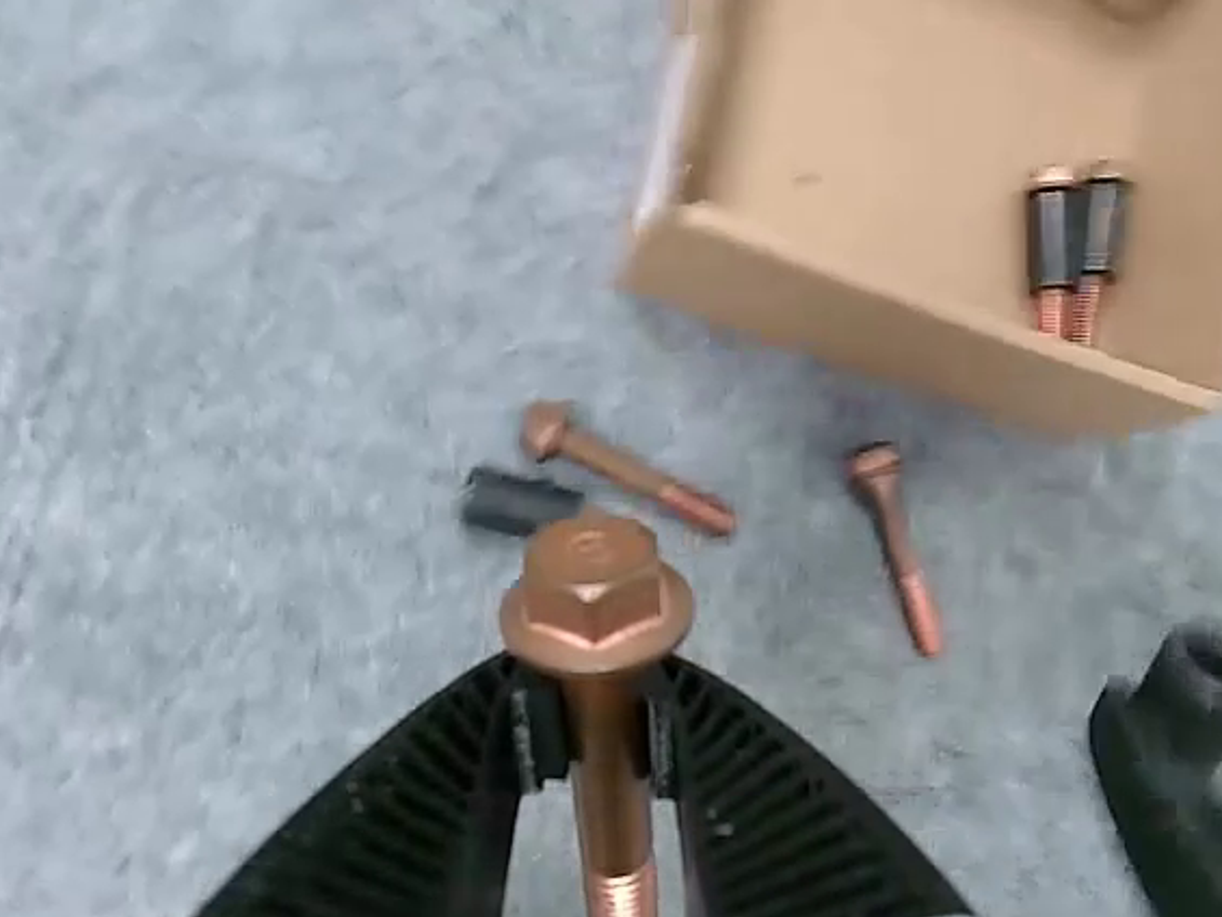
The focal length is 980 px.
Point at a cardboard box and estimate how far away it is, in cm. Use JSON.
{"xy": [846, 145], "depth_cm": 35.4}
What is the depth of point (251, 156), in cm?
30.1
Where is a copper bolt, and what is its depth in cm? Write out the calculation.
Pixel: (554, 433)
Edges: (524, 420), (730, 508)
Span in pixels = sqrt((730 - 524)^2 + (508 - 420)^2) = 224 px
Physical span: about 7.2 cm
Depth = focal length * physical span / span in pixels = 980 * 7.2 / 224 = 31.5 cm
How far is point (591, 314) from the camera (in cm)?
32.1
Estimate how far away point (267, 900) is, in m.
0.09
